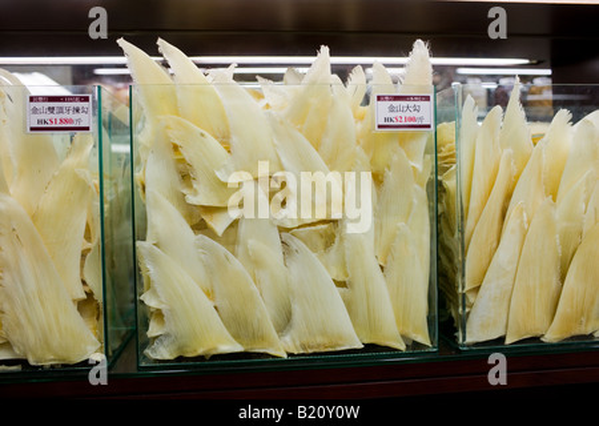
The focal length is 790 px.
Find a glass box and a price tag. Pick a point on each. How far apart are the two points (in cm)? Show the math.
Glass box: pixel (280, 226), depth ≈ 109.9 cm
Price tag: pixel (59, 113), depth ≈ 108.2 cm
Difference across the image ≈ 33.9 cm
Depth difference = 109.9 − 108.2 = 1.7 cm
Total distance = √(difference across the image² + depth difference²) = √(33.9² + 1.7²) = 33.9 cm
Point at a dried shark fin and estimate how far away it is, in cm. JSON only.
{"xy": [498, 282], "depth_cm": 114.5}
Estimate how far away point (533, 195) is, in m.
1.144
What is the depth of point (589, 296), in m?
1.155
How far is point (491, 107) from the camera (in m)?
1.170
